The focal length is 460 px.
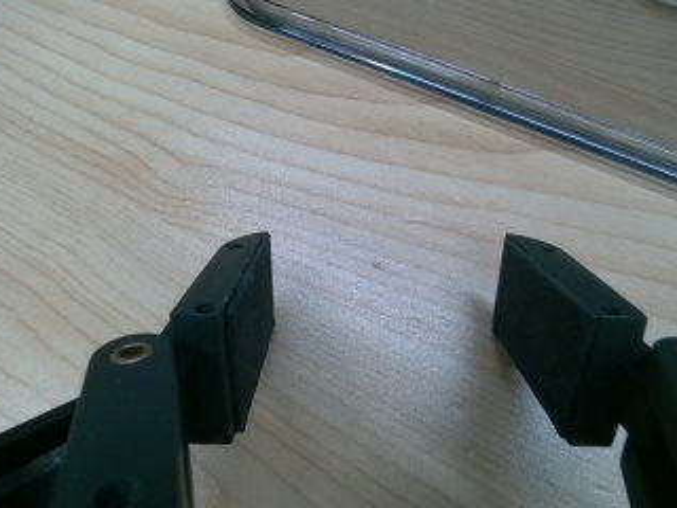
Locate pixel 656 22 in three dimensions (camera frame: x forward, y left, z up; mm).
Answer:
(160, -113, 82)

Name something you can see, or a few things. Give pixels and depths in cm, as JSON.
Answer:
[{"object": "lid", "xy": [536, 117], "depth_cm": 13.8}]

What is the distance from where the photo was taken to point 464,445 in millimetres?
93

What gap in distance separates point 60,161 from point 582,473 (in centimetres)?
15.2

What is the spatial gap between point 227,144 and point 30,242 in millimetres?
57

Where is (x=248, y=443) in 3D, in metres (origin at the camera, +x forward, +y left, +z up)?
(0.094, 0.018, -0.039)

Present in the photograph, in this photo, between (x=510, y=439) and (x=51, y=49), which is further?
(x=51, y=49)

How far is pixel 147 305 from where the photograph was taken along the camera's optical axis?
110 mm

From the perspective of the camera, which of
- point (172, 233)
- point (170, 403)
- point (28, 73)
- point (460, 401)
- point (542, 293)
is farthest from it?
point (28, 73)

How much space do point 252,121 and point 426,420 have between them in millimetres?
97

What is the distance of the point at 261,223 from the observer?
0.397 ft

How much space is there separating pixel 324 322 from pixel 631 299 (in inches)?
2.95

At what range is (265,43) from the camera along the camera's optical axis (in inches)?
6.20

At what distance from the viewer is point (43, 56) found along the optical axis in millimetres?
156

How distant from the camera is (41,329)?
10.7 cm

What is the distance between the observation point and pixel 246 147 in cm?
13.4

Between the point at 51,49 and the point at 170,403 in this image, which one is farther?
the point at 51,49

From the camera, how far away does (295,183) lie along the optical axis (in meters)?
0.127
